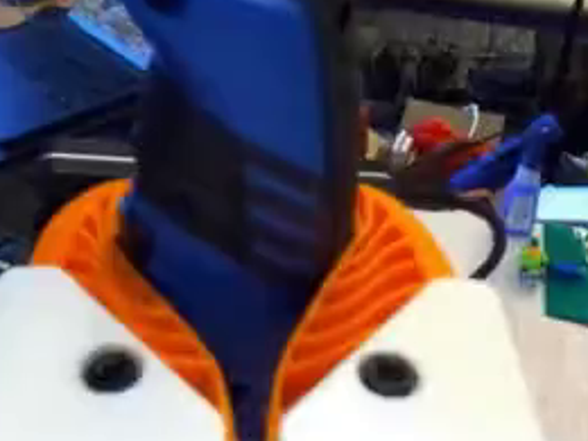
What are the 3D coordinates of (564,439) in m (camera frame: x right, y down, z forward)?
(0.191, 0.155, 0.626)

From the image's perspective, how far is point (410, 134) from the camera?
1173 mm

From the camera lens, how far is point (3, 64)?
42.10 inches

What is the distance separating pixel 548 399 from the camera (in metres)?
0.66

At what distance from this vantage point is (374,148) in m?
1.14

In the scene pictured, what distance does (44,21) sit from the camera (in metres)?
1.22

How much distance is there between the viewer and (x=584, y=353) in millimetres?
712

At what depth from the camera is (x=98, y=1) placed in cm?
120.9

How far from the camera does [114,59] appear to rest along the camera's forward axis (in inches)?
44.07

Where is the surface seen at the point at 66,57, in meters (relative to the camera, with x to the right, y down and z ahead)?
(-0.315, -0.225, 1.112)

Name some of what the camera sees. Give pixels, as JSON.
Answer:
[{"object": "screwdriver", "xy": [238, 175]}]
